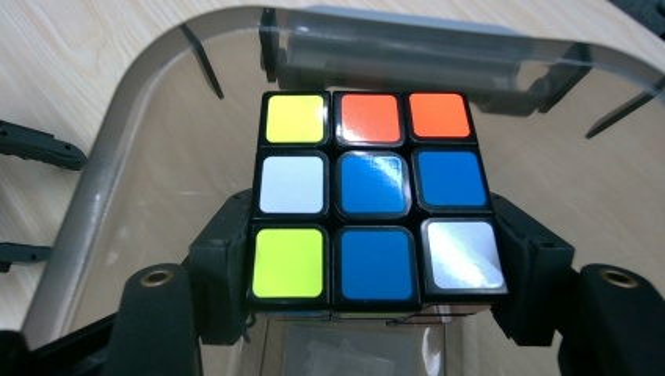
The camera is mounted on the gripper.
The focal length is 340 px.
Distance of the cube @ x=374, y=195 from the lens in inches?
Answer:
The depth at the cube @ x=374, y=195 is 3.2 inches.
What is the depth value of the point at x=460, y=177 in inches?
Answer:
The estimated depth of the point at x=460, y=177 from the camera is 3.3 inches.
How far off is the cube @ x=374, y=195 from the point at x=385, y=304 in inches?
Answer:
The straight-line distance between the point at x=385, y=304 and the cube @ x=374, y=195 is 1.0 inches.
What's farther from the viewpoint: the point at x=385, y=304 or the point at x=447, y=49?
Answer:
Of the two, the point at x=385, y=304 and the point at x=447, y=49, the farther is the point at x=447, y=49.
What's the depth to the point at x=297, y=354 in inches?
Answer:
Relative to the camera, the point at x=297, y=354 sits at a depth of 7.2 inches.
